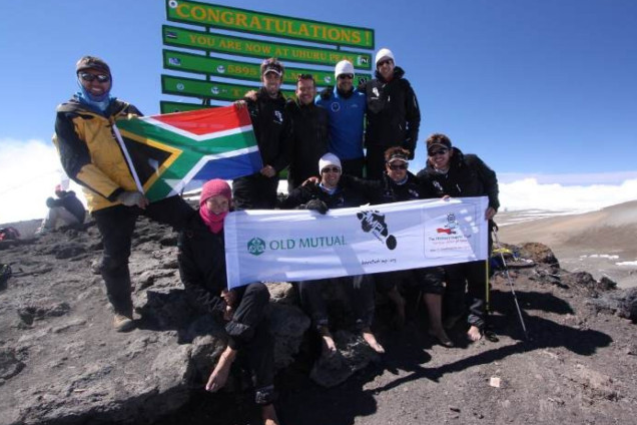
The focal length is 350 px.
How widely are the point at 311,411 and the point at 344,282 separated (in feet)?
6.10

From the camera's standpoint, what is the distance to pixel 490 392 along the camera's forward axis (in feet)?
14.2

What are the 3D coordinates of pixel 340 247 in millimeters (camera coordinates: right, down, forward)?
(316, 503, 5045)

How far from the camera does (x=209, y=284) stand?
4.36m

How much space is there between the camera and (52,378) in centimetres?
403

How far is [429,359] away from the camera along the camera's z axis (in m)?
5.01

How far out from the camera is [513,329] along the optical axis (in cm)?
577

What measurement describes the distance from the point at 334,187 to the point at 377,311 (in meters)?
2.34

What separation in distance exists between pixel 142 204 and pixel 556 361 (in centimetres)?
607

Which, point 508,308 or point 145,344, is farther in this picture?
point 508,308

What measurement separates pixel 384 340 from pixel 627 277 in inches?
801

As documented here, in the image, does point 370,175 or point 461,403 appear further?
point 370,175

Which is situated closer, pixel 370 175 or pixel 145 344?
pixel 145 344

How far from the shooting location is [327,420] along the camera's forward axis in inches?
162

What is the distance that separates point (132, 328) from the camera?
4.87 metres

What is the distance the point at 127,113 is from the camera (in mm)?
5131

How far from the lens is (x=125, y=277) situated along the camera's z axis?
482cm

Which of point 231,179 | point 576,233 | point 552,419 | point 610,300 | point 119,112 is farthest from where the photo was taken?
point 576,233

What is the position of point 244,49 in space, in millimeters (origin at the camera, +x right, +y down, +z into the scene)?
(-1834, -4076, 8988)

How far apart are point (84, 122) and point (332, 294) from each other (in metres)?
4.05

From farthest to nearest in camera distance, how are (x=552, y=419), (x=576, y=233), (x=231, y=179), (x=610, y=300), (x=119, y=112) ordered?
(x=576, y=233) > (x=610, y=300) > (x=231, y=179) > (x=119, y=112) > (x=552, y=419)

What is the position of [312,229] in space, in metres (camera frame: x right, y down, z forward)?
(-0.07, 0.24, 5.01)

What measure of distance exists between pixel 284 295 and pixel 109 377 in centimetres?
232
